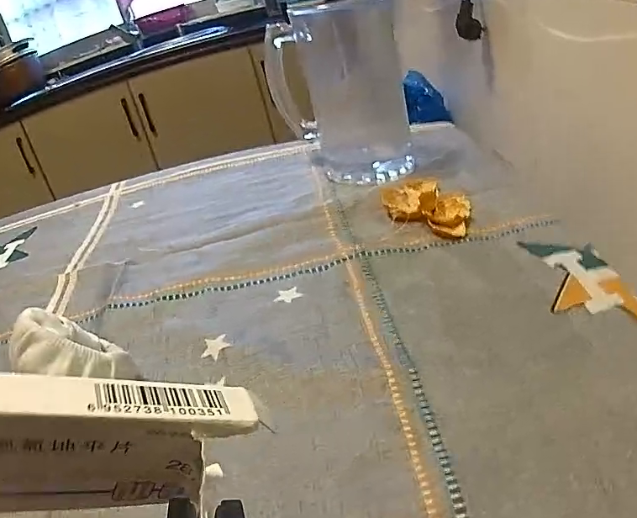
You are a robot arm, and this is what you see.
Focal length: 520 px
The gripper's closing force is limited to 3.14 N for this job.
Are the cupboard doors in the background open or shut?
The cupboard doors in the background are shut.
Is pixel (193, 326) further away from the camera than pixel (258, 208)?
Nope.
What is the direct line distance between pixel (421, 17) and pixel (193, 326) (cm)?
About 83.4cm.
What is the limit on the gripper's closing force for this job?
The closing force is limited to 3.14 N.
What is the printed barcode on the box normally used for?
A barcode is normally scanned to identify a product, for example at a shop checkout.
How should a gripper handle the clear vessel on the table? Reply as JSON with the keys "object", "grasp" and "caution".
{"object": "clear vessel with a handle", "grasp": "grip the handle firmly and keep it upright", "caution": "it may be breakable, so move slowly and avoid knocking it"}
For this image, determine the depth of the white medicine box @ (28, 446). Use cm.
About 9.1cm.
Checking: how far is pixel (339, 502) from the white medicine box @ (28, 446) (cm)?
About 11.7cm.
